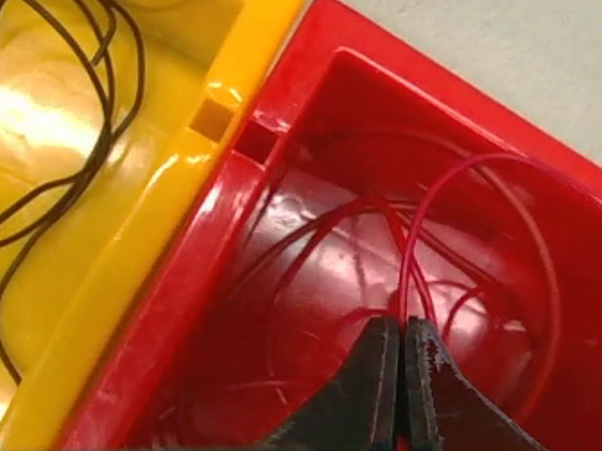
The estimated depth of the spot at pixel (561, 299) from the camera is 20cm.
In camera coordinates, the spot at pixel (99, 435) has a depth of 14cm.
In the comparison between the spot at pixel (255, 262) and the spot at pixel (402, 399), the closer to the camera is the spot at pixel (402, 399).
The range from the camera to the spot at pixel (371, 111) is 16cm.
